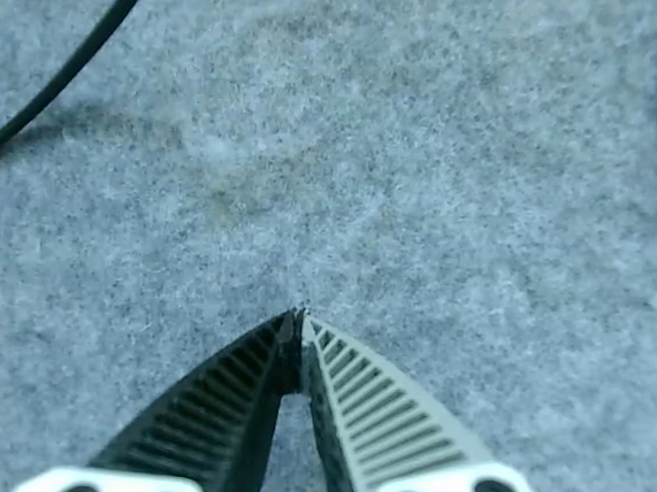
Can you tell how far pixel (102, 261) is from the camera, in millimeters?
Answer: 140 millimeters.
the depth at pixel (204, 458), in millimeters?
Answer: 81 millimeters.
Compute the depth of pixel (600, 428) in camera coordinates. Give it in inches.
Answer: 4.5 inches.
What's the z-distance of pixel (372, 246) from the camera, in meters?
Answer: 0.127 meters.
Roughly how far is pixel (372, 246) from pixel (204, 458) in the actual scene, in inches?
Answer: 2.5 inches.
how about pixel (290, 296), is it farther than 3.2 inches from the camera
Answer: Yes.
